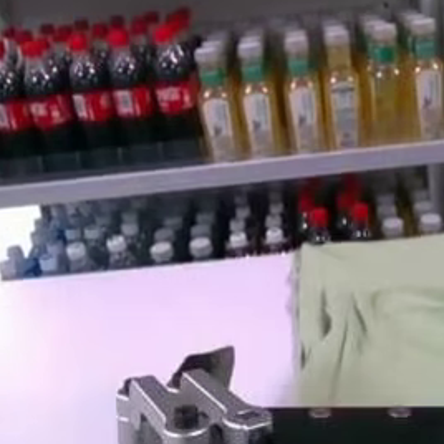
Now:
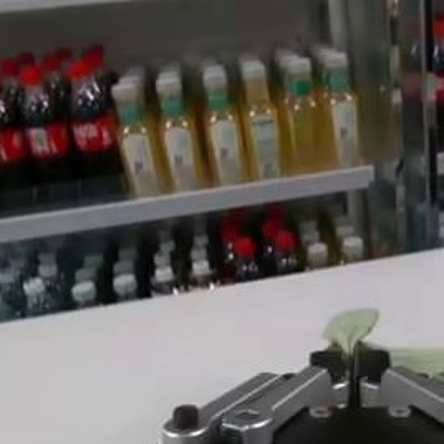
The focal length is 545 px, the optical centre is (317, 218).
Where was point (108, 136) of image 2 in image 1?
[189, 100]
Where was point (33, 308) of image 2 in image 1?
[114, 264]
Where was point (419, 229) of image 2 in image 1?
out of view
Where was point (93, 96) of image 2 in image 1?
[177, 60]
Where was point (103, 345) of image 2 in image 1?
[164, 303]
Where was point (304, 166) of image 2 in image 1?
[383, 137]
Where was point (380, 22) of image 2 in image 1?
out of view
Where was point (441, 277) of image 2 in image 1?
out of view
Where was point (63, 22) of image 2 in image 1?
out of view
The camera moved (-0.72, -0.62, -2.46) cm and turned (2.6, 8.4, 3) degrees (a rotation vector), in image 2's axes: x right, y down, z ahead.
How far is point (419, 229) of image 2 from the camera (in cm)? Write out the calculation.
Same point in image 1: out of view, so can't triangulate
Depth ≈ 93.2 cm
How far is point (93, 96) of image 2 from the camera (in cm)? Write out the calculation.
Same point in image 1: (177, 60)
Lens distortion: small
Corrected for the turn = (177, 60) rotated by (-2.6, -8.4, -3) degrees = (82, 89)
Disparity in x = 82 − 93 = -11 px
Pixels from centre = 82 − 317 = -235 px
Depth = (focal length × move right − pixels from centre × move ahead) / disparity = (545 × (-0.72) − (-235) × (-2.46)) / (-11) = (-392.4 − 578.1) / (-11) = -970.5 / (-11) = 88.2 cm
